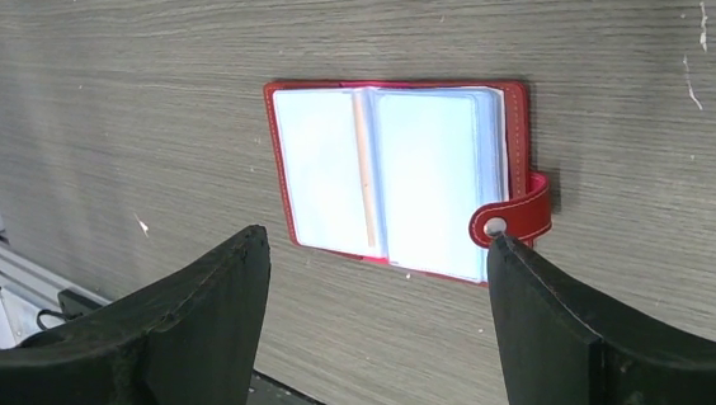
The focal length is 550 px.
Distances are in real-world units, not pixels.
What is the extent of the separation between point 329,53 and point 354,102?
0.03 m

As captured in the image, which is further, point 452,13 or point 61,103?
point 61,103

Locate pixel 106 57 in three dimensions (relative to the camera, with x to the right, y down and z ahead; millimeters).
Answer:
(-194, -112, 428)

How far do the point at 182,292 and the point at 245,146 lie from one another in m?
0.27

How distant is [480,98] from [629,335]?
176mm

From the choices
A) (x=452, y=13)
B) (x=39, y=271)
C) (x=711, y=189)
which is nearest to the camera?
(x=711, y=189)

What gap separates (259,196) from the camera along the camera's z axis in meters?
0.37

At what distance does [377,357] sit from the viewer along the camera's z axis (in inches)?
13.94

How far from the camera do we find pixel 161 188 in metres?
0.44

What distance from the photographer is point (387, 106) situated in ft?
0.88

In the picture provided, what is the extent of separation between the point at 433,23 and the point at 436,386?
21.0 centimetres

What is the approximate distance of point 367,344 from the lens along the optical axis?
35.6cm

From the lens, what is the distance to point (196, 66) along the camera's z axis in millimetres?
364

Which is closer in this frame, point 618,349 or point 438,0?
point 618,349

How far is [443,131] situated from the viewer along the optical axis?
10.02 inches

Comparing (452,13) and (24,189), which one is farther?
(24,189)

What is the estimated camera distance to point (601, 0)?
0.664ft

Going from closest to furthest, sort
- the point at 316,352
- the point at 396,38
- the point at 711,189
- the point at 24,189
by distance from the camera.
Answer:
the point at 711,189, the point at 396,38, the point at 316,352, the point at 24,189

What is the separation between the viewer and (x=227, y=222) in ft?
1.32

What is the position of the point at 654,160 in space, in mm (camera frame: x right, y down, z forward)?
(119, -17, 212)

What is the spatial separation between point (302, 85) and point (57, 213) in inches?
15.70

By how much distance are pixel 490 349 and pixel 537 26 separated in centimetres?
17.0

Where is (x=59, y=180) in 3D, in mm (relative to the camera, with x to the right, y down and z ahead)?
(-293, -22, 553)
